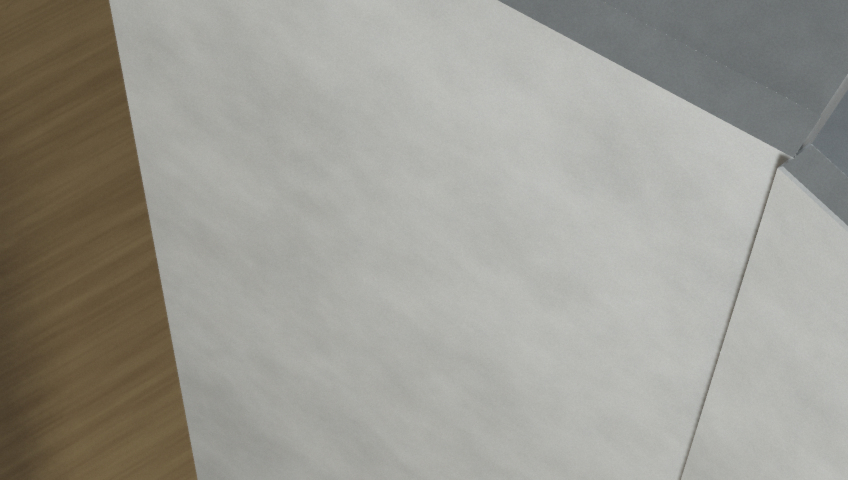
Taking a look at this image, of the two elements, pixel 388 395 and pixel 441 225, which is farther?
pixel 388 395

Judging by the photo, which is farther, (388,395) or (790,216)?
(388,395)

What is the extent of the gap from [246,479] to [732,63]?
57.7cm

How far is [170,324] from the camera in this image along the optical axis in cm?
104.5

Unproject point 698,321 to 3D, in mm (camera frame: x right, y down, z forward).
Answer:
(96, 29, 740)

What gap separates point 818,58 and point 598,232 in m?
0.12

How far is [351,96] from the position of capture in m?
0.76

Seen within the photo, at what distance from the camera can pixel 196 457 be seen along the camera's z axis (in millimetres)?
1183

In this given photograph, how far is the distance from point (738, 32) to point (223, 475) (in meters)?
0.60

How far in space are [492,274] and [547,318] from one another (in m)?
0.03

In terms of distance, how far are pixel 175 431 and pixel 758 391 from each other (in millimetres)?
659

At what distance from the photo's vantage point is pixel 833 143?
2.948ft

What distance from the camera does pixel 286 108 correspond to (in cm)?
79.7

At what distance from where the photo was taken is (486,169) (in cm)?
74.5

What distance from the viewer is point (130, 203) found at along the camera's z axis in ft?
4.63

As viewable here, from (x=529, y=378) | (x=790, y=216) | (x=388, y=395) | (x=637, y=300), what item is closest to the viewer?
(x=790, y=216)

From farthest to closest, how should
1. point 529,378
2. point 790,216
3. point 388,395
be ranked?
point 388,395, point 529,378, point 790,216

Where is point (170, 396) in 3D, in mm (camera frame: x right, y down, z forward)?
(-161, 99, 1341)

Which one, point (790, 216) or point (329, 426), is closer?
point (790, 216)

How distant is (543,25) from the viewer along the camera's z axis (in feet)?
2.15

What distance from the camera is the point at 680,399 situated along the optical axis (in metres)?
0.79

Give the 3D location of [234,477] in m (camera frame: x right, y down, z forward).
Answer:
(-0.105, 0.131, 1.171)

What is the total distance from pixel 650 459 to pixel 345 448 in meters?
0.23
